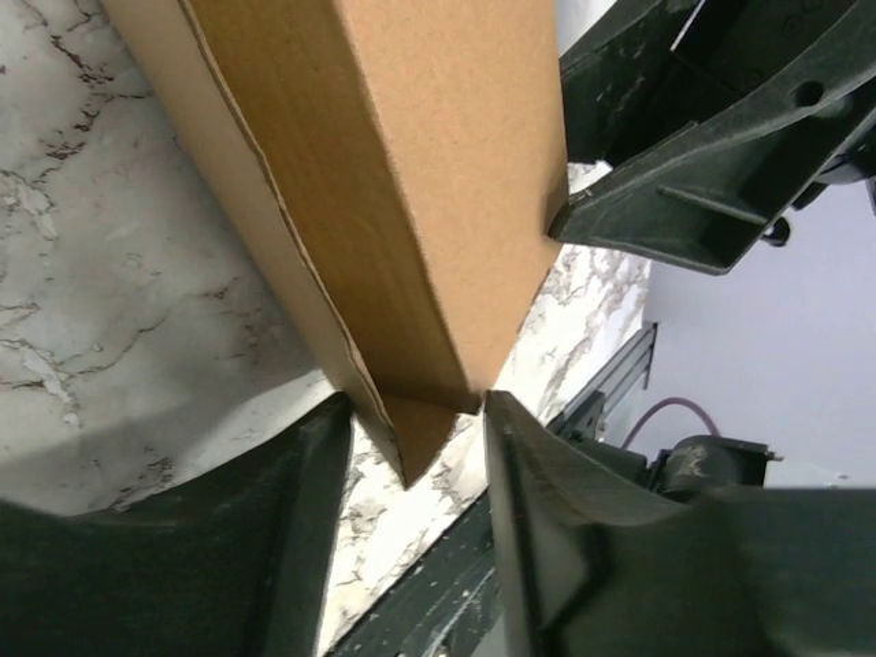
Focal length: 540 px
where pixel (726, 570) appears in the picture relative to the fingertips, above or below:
below
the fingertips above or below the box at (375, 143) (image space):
below
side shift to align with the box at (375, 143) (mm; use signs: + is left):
4
